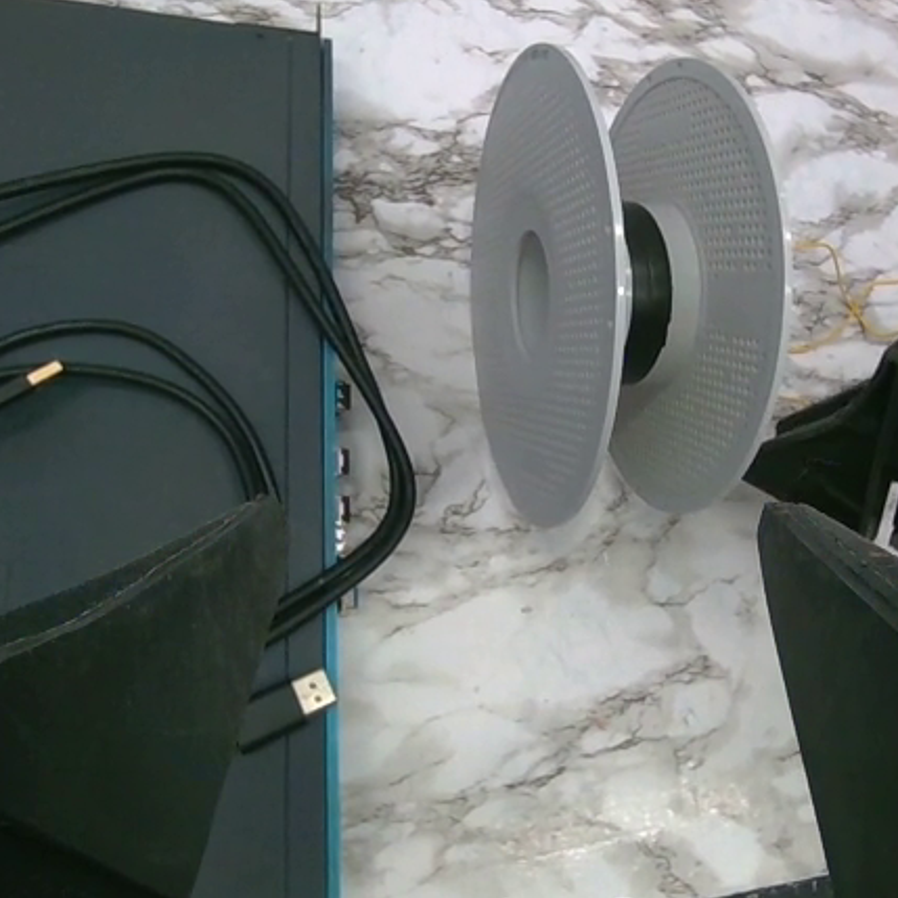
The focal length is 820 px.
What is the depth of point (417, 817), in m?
0.379
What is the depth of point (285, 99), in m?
0.404
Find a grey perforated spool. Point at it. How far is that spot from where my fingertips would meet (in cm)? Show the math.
Where the fingertips would meet: pixel (527, 526), depth ≈ 14.9 cm
Grey perforated spool: pixel (689, 135), depth ≈ 33.6 cm
Forward = object depth - fingertip depth = 33.6 - 14.9 = 18.7 cm
Right of the fingertips ≈ 5.9 cm
Down from the fingertips ≈ -13.7 cm
Straight-line distance = √(forward² + right² + down²) = √(18.7² + 5.9² + (-13.7)²) = 23.9 cm
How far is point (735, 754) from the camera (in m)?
0.434
